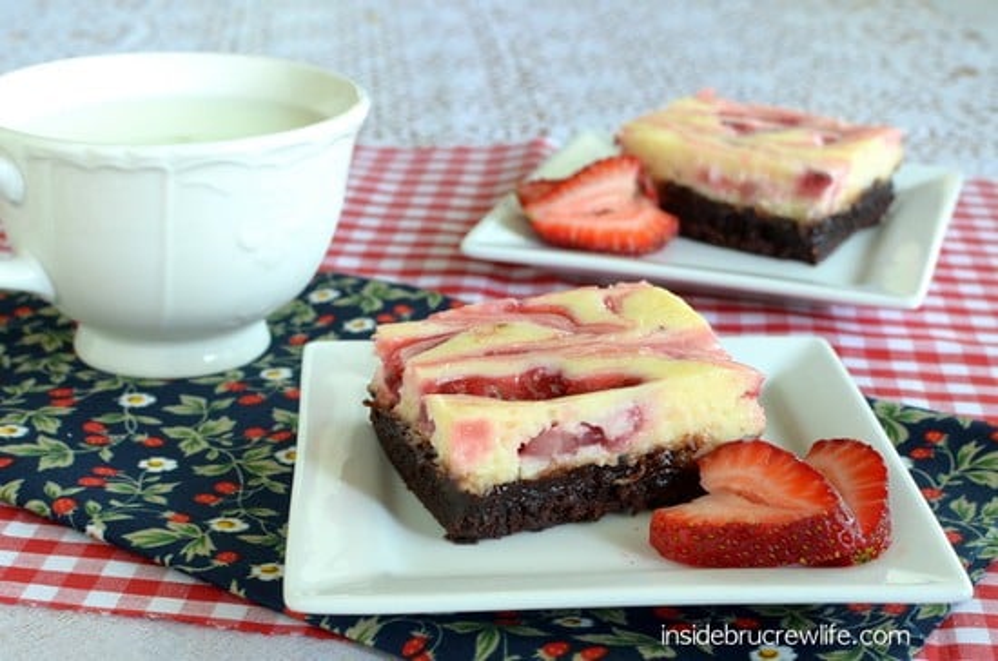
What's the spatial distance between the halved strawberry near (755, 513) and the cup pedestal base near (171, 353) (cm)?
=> 18.8
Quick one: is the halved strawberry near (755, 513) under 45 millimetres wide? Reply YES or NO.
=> YES
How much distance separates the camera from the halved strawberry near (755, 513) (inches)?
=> 17.8
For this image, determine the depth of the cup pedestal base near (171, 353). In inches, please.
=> 22.2
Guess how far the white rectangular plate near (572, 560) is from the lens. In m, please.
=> 0.461
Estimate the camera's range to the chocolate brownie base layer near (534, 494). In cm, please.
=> 47.0
